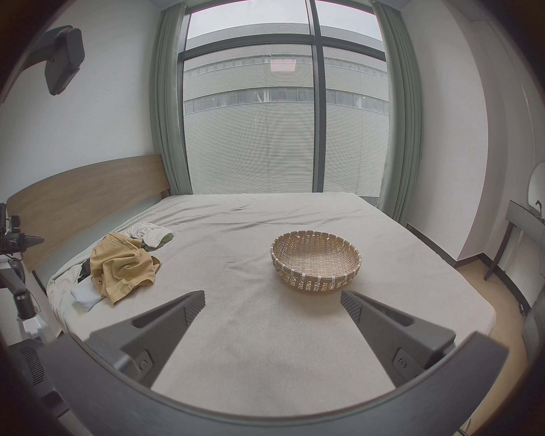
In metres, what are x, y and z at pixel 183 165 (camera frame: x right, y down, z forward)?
(-0.915, -0.552, 1.332)

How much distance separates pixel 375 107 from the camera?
39.60 inches

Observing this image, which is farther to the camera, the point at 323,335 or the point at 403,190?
the point at 403,190

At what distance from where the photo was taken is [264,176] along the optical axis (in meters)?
1.460

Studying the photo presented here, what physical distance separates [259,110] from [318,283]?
1495 millimetres

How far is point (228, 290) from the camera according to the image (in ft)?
1.308

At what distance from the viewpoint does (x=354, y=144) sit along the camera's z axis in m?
1.182

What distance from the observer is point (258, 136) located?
4.304 feet

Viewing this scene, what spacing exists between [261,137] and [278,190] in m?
0.553

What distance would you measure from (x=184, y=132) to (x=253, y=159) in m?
0.834

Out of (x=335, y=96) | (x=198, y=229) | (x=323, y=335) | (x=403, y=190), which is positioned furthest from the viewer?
(x=403, y=190)

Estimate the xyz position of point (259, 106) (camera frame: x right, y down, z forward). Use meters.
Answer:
(-0.122, -1.065, 1.195)

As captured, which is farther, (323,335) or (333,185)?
(333,185)

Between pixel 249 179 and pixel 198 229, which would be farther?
pixel 249 179

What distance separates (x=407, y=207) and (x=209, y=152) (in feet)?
6.996

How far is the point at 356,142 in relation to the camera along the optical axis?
117.4 cm

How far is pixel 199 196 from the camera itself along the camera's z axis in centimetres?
136.1

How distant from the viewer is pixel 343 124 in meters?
1.126

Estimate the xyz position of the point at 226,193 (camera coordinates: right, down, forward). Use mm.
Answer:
(-497, -271, 1538)

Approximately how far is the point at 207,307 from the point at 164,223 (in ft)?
2.378

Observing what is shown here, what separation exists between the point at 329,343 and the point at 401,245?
1.872ft

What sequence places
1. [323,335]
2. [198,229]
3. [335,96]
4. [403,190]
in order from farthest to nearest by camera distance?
1. [403,190]
2. [335,96]
3. [198,229]
4. [323,335]

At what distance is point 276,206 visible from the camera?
102.2 centimetres
